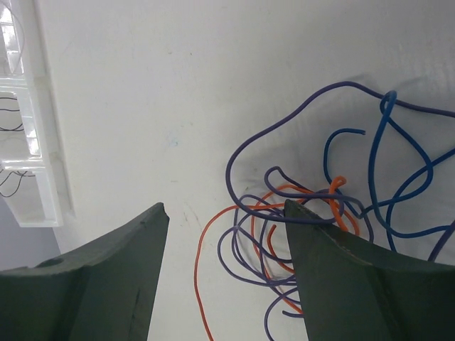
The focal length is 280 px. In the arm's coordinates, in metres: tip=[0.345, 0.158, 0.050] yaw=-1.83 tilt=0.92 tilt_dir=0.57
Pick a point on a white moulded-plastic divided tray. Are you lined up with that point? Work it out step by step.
White moulded-plastic divided tray: pixel (33, 159)
Going straight down, the gripper lands at: (267, 188)
Error right in the picture: about -0.403 m
Error up in the picture: about -0.046 m, after correcting for the viewing angle (in raw pixels, the point is above the landing spot)
Picture right, in the arm's axes = (cos(yaw), sin(yaw)) = (cos(-1.83), sin(-1.83)) = (-0.256, -0.967)
Picture up, in the arm's axes = (-sin(yaw), cos(yaw)) = (0.967, -0.256)
Move = error right * picture right + error up * picture up = -0.403 * (-0.256, -0.967) + (-0.046) * (0.967, -0.256) = (0.059, 0.401) m
Target = tip + move = (0.345, 0.158) + (0.059, 0.401) = (0.404, 0.559) m
Distance to move = sqrt(0.059^2 + 0.401^2) = 0.405 m
Lined up (within 0.02 m)? 0.405 >= 0.02, so no
